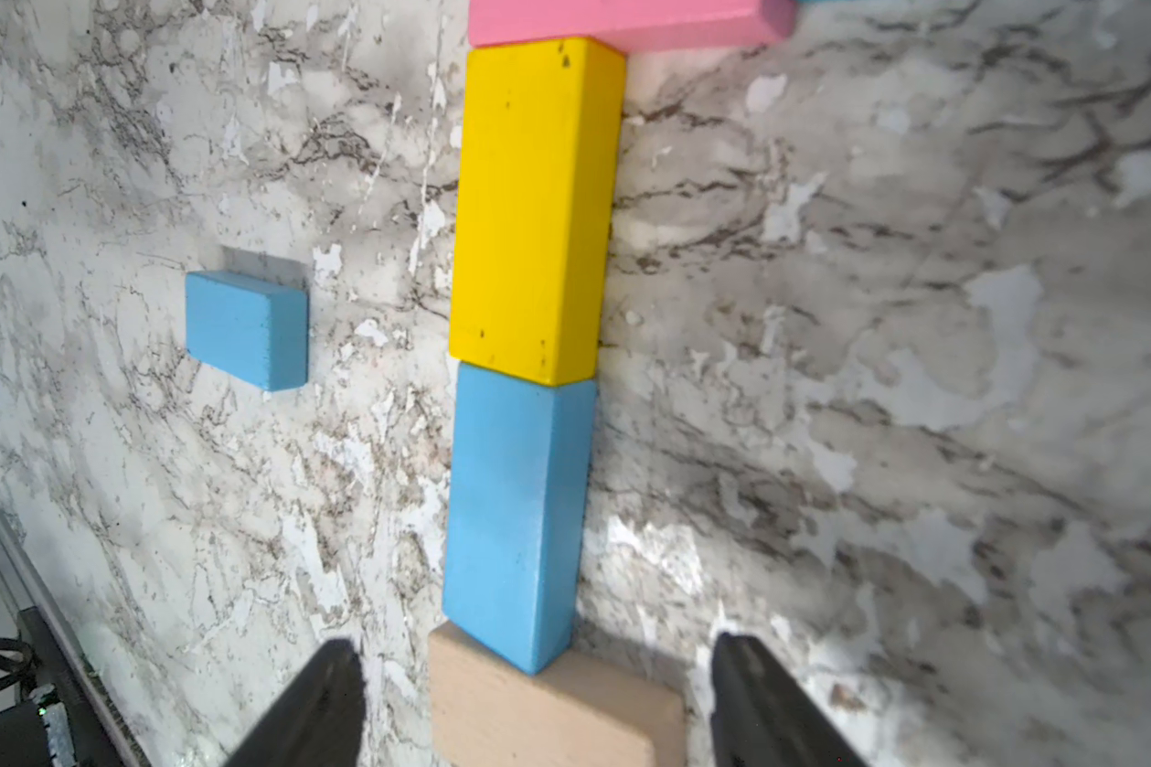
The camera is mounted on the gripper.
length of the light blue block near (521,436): 5.8 cm
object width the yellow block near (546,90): 3.1 cm
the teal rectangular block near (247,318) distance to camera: 19.4 cm
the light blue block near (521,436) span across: 3.0 cm
